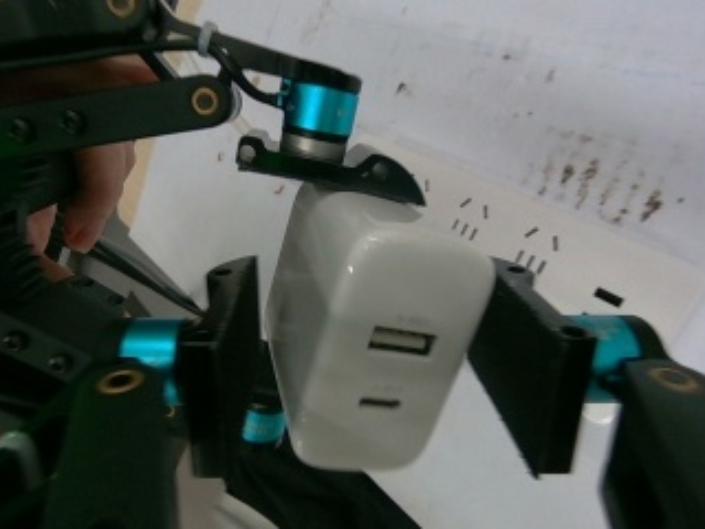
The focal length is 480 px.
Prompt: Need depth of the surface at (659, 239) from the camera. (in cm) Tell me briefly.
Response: In this image, the depth of the surface at (659, 239) is roughly 25.5 centimeters.

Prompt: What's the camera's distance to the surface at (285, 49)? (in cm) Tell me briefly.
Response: The distance from the camera to the surface at (285, 49) is 42.6 centimeters.

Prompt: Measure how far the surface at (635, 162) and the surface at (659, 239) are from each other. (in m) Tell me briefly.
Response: From the surface at (635, 162) to the surface at (659, 239) it is 0.043 meters.

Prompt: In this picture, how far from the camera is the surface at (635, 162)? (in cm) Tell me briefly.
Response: The range from the camera to the surface at (635, 162) is 26.3 centimeters.

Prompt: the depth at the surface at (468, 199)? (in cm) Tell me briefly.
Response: The z-distance from the camera to the surface at (468, 199) is 28.7 centimeters.

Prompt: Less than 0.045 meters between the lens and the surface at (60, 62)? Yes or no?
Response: No

